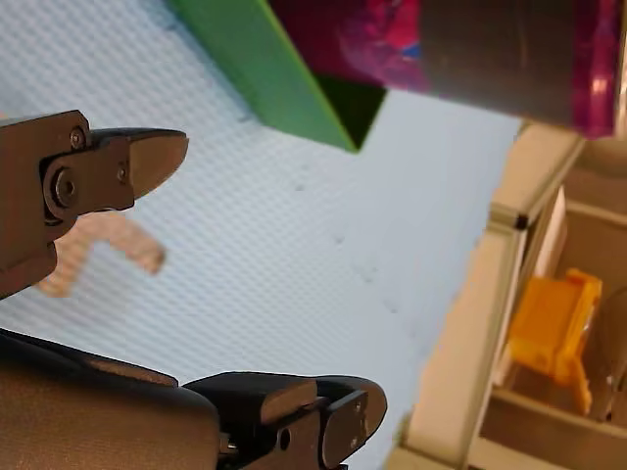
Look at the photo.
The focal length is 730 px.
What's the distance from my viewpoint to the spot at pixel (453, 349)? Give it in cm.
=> Maybe 161 cm.
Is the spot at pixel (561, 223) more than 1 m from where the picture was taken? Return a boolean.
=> true
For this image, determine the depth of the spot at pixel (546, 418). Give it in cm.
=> About 168 cm from the camera.
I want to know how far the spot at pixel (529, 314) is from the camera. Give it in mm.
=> 1624 mm.
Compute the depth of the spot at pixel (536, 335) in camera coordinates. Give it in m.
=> Estimated at 1.59 m.
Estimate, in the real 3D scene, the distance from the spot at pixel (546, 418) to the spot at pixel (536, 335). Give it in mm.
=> I get 287 mm.
